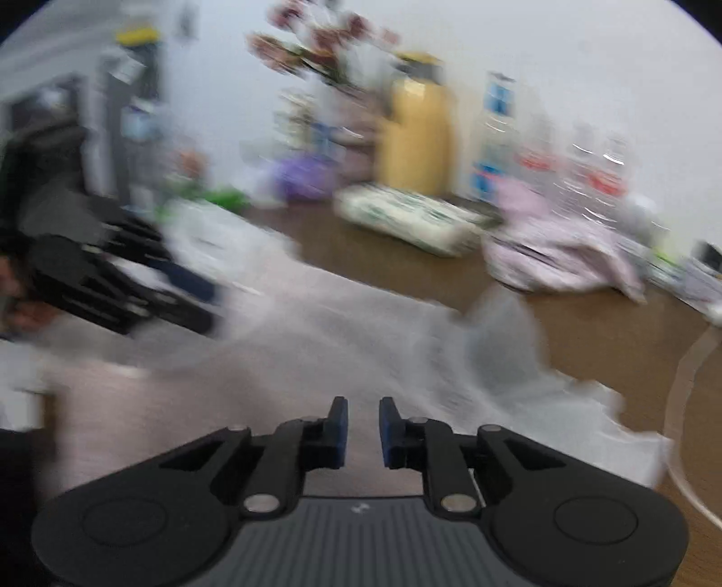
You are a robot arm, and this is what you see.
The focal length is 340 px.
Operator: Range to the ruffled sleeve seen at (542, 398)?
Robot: 19.0 centimeters
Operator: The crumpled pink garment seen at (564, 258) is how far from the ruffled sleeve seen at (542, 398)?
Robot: 22.7 centimeters
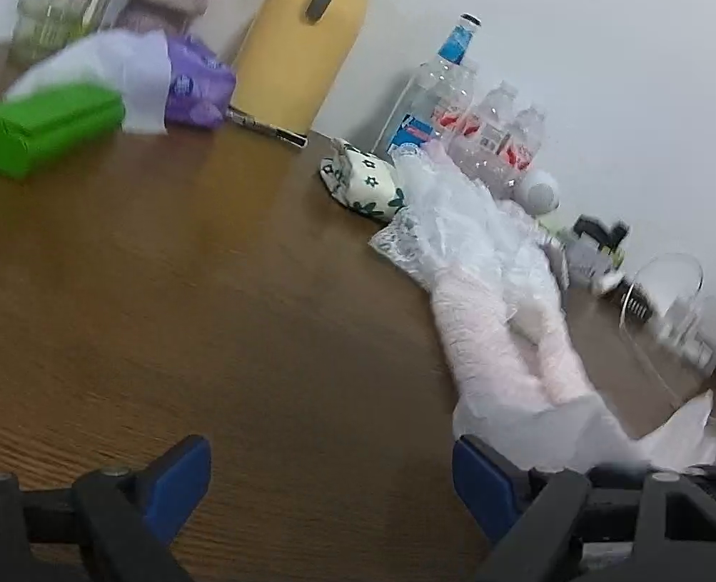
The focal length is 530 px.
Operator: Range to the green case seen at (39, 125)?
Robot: 26.7 centimeters
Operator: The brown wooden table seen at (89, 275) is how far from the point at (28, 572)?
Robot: 20.0 centimeters
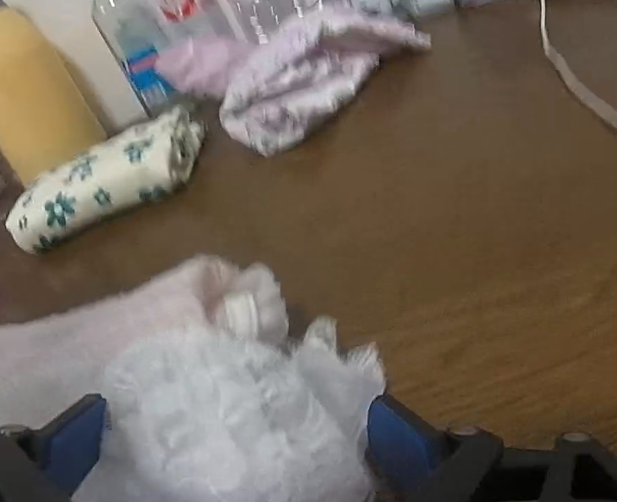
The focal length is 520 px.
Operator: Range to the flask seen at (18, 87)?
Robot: 56.6 centimeters
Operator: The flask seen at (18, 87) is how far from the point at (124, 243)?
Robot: 36.0 centimeters
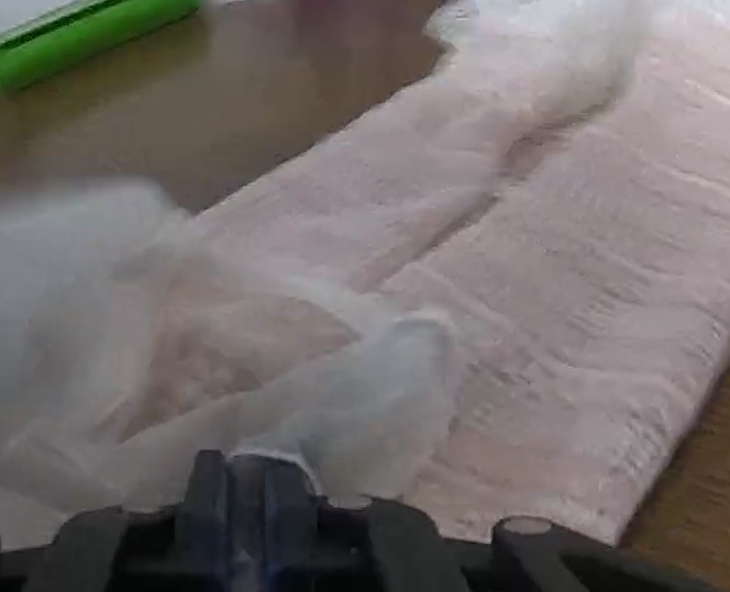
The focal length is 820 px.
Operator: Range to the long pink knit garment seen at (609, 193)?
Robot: 22.3 centimeters
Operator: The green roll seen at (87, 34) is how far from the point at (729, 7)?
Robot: 39.8 centimeters
